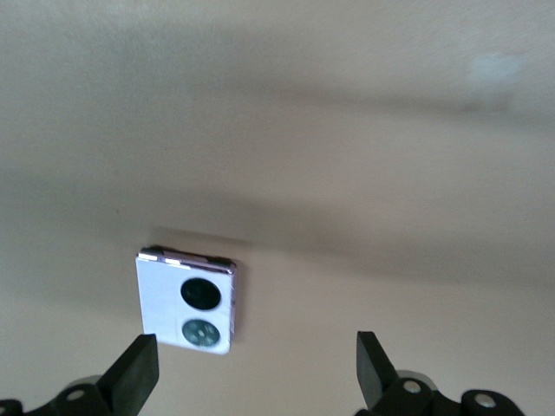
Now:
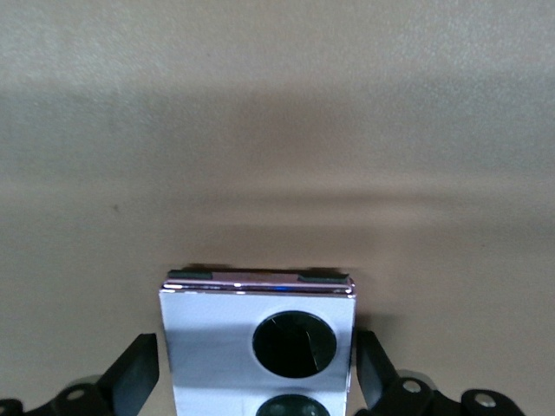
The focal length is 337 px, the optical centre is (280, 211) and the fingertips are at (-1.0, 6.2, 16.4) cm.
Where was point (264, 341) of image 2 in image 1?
[187, 290]
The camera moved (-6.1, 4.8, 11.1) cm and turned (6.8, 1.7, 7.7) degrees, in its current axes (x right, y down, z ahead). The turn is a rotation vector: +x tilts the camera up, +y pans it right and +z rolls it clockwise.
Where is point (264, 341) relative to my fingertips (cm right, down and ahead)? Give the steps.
In image 1: (187, 290)
Lens distortion: small
Without the rotation = (187, 290) rotated by (-6.8, -1.7, -7.7) degrees = (187, 348)
Shift in x = 187 - 264 = -77 px
Pixels from centre = 187 - 280 = -93 px
Depth = (focal length * move right - pixels from centre * move ahead) / shift = (337 * (-6.1) - (-93) * 11.1) / (-77) = (-2055.7 - (-1032.3)) / (-77) = -1023.4 / (-77) = 13.3 cm
Right of the camera = (x - centre x) * depth / focal length = (264 - 280) * 13.3 / 337 = -0.6 cm
Down from the camera = (y - centre y) * depth / focal length = (341 - 211) * 13.3 / 337 = 5.1 cm
Offset = (right, down, depth) - fingertips = (-0.6, 5.1, 13.3) - (-1.0, 6.2, 16.4) = (0.4, -1.1, -3.1) cm
Would closing now pinch that exact spot? maybe
